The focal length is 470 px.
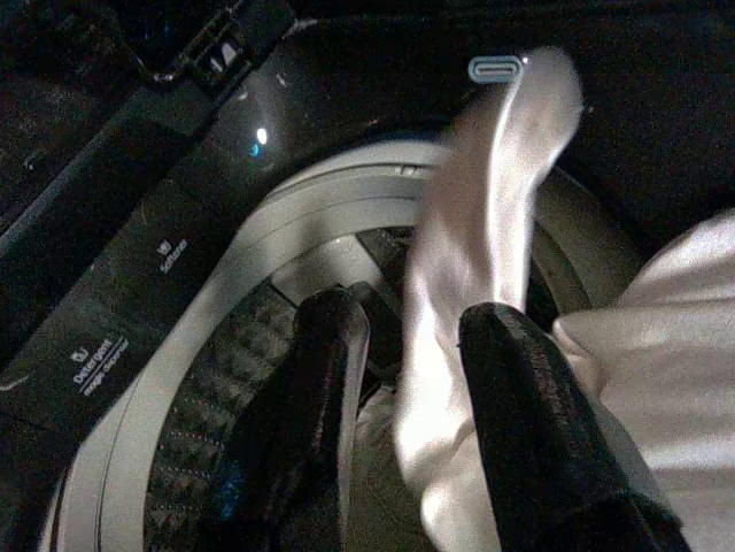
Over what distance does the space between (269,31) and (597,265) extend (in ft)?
0.912

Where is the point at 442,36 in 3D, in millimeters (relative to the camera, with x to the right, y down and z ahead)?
(43, -145, 283)

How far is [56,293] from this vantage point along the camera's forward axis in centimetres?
29.1

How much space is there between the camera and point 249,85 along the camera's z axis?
0.352 meters

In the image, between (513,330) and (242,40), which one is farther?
(242,40)

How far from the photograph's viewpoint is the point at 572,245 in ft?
1.097

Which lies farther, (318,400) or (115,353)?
(115,353)

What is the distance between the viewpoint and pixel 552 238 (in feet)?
1.138

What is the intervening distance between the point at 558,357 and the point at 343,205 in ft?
1.270

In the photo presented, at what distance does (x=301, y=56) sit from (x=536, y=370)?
1.127 feet

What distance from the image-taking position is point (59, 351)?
302 millimetres

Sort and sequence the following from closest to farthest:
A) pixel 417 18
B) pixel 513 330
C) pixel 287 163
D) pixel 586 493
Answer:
pixel 586 493 < pixel 513 330 < pixel 417 18 < pixel 287 163

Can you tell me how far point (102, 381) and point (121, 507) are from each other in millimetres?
143

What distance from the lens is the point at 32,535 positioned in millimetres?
340

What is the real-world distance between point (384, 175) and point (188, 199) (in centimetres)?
16.6

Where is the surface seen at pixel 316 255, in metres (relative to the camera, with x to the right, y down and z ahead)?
(-0.060, -0.021, 0.503)

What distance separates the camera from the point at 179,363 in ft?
1.421

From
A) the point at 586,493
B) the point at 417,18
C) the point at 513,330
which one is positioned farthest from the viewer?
the point at 417,18

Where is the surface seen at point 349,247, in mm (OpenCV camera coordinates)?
(-25, -30, 508)

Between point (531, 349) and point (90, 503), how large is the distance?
431 mm

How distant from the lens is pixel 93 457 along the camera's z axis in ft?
1.214

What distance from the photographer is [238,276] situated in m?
0.454

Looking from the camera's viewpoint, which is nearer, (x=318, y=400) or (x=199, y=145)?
(x=318, y=400)
